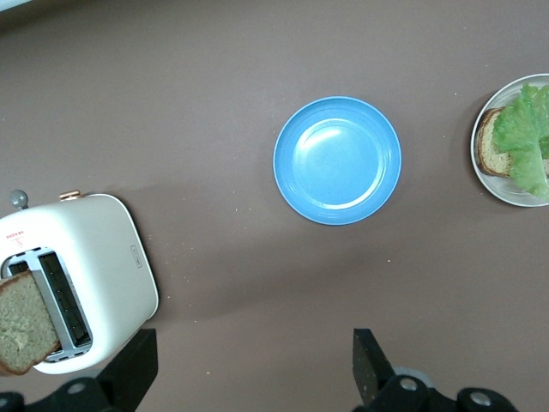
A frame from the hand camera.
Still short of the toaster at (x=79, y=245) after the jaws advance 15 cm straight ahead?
yep

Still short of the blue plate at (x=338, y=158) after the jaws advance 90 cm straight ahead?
nope

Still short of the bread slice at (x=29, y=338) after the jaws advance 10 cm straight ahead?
yep

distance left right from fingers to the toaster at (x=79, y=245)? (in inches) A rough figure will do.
Should be 10 in left.

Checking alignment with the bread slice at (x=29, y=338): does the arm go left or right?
Looks like left.

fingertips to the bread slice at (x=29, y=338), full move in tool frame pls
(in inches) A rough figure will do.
It's 11 in left, 4 in down and 9 in forward.

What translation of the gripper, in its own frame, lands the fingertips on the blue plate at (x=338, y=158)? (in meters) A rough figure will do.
In the end effector's own frame, reaching the blue plate at (x=338, y=158) takes a move of 0.11 m right, 0.11 m up and 0.38 m forward.

